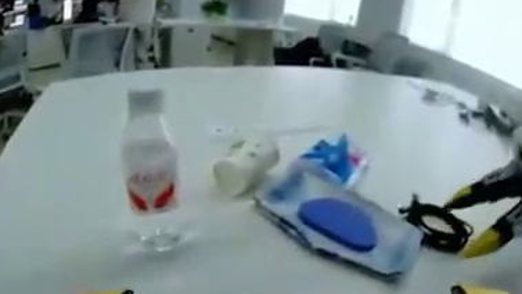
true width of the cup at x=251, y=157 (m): 0.059
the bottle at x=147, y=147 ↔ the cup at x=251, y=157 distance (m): 0.180
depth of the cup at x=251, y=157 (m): 0.399
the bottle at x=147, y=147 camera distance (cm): 23.5
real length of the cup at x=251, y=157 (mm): 102
